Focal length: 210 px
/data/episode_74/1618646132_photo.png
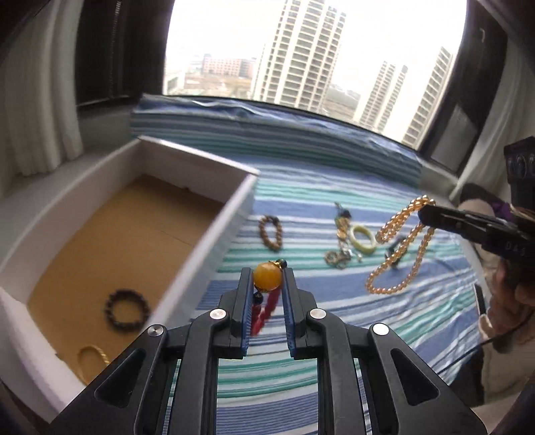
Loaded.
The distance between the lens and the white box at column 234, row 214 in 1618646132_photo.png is 12.0 in.
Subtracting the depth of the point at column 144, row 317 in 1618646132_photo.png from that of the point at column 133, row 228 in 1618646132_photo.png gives 3.9 in.
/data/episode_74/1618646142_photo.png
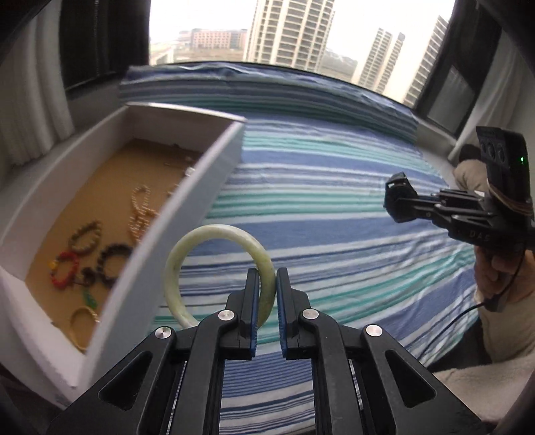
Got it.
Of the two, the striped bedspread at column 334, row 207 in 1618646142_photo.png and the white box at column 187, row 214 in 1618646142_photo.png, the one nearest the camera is the white box.
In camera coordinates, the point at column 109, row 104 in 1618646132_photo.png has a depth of 19.5 in.
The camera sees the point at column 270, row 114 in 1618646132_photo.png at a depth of 22.9 in.
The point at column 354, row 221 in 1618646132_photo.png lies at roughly 19.6 in from the camera.
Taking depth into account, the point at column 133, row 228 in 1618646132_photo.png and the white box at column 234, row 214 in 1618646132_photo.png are 8.1 in apart.
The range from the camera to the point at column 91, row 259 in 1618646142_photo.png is 9.2 in.
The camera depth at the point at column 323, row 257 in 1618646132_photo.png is 15.6 in.
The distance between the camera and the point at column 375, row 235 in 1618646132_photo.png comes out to 18.8 in.
